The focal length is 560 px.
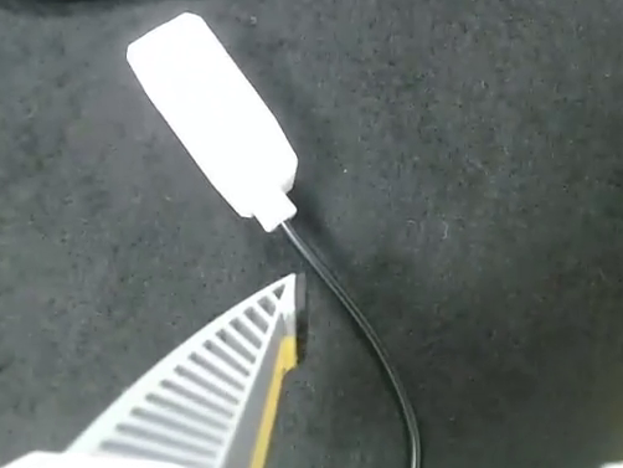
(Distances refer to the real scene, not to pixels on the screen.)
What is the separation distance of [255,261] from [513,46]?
0.337 feet

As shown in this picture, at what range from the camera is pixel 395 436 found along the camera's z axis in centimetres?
15.9

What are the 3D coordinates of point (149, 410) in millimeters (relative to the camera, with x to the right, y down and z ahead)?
(-25, 27, 90)

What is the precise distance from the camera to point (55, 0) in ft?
0.548

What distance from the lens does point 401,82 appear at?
0.551 feet

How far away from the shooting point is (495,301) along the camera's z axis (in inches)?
6.41

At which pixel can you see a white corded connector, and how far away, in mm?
[215,119], 138 mm

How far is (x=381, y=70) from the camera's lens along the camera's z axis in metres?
0.168

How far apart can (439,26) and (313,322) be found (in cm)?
9.7

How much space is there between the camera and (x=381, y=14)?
17.0cm

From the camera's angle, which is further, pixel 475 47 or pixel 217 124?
pixel 475 47

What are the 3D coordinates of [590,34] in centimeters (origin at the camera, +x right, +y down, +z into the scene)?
(8.7, -6.2, 17.1)

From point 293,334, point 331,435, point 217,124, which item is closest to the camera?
point 293,334

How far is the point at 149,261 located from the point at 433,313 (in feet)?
0.269

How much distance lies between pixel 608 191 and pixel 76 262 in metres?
0.156

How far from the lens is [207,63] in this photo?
13.9cm

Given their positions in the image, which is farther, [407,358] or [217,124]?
[407,358]

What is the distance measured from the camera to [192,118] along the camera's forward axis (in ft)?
0.453
